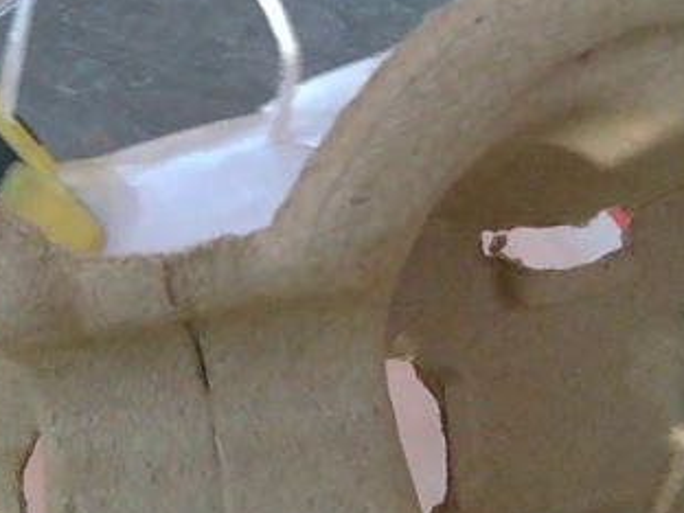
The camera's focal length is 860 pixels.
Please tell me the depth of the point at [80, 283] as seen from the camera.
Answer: Roughly 60 millimeters
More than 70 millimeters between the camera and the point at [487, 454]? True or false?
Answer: True
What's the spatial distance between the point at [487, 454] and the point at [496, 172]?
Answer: Roughly 36 millimeters
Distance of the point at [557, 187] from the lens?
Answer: Roughly 93 millimeters
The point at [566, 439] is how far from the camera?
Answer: Roughly 109 millimeters
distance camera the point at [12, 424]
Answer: Roughly 96 millimeters
